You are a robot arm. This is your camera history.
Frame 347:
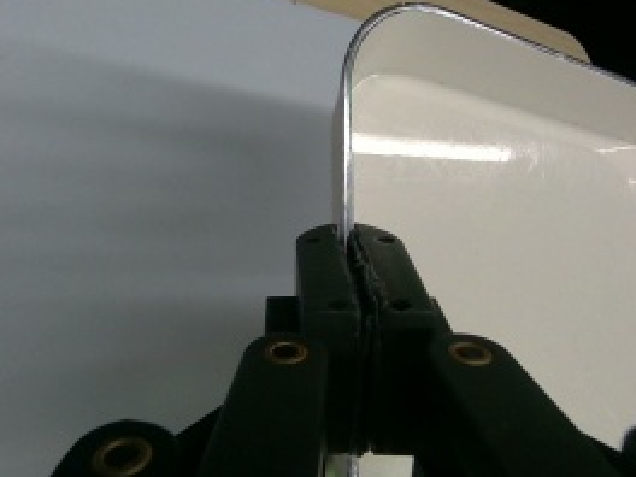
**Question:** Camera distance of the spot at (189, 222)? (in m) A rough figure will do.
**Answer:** 0.21 m

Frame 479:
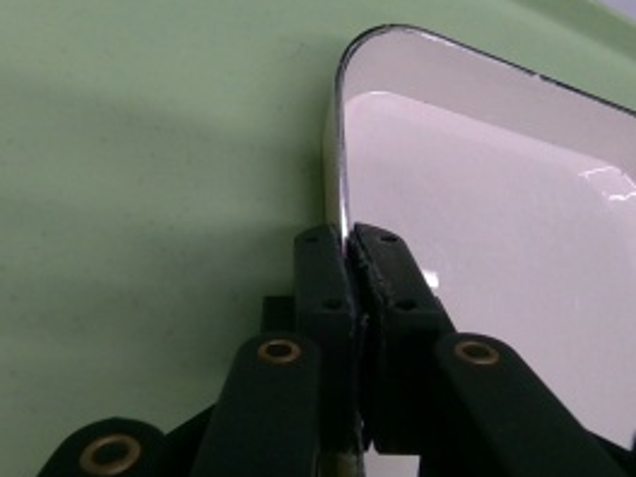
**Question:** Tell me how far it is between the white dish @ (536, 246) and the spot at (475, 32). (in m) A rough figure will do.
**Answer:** 0.08 m

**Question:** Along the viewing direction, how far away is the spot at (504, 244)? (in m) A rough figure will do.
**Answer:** 0.16 m

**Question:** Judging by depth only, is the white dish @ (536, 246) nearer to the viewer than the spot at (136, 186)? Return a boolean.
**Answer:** false

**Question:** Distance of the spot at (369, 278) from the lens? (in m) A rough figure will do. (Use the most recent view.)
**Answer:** 0.09 m

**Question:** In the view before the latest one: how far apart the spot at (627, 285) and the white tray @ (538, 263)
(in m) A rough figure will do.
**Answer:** 0.03 m

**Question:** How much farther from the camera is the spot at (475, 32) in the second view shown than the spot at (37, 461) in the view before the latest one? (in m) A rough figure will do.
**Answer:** 0.03 m

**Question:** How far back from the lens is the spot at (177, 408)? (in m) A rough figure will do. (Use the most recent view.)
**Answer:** 0.10 m

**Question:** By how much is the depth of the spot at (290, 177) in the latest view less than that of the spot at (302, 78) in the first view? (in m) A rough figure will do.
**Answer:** 0.15 m

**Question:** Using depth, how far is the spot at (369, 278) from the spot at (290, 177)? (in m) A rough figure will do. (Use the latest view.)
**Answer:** 0.05 m

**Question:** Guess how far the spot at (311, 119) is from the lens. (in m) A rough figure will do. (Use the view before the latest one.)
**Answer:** 0.27 m

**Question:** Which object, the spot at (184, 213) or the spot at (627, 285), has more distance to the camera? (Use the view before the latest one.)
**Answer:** the spot at (184, 213)

